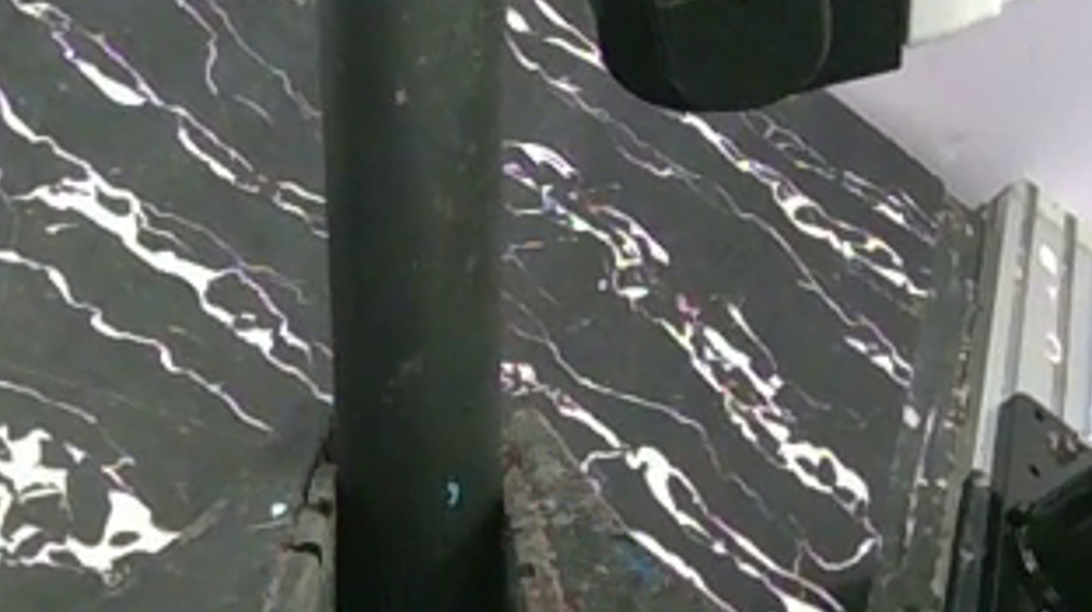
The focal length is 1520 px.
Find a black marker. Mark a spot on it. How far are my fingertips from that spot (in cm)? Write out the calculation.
Where the fingertips would meet: pixel (417, 422), depth ≈ 14.9 cm
Black marker: pixel (411, 197), depth ≈ 11.9 cm
Ahead = object depth − fingertip depth = 11.9 − 14.9 = -3.0 cm
Right of the fingertips ≈ 0.0 cm
Down from the fingertips ≈ -2.1 cm
Straight-line distance = √(ahead² + right² + down²) = √((-3.0)² + 0.0² + (-2.1)²) = 3.7 cm
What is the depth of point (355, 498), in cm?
12.5
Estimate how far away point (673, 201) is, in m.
0.67
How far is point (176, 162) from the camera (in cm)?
52.4
